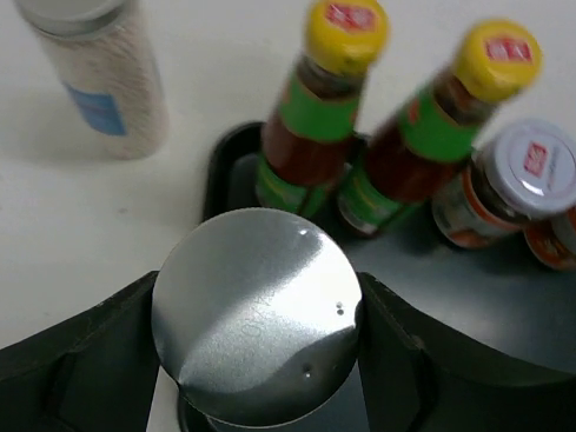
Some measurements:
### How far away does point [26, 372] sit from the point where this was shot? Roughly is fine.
Roughly 7 cm

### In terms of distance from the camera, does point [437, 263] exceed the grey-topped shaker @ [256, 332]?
Yes

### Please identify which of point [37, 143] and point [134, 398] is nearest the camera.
Point [134, 398]

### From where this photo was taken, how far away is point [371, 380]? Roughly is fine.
Roughly 12 cm

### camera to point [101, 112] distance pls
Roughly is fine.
Roughly 29 cm

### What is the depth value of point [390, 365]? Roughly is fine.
Roughly 10 cm

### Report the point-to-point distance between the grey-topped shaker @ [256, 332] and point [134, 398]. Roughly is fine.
Roughly 3 cm

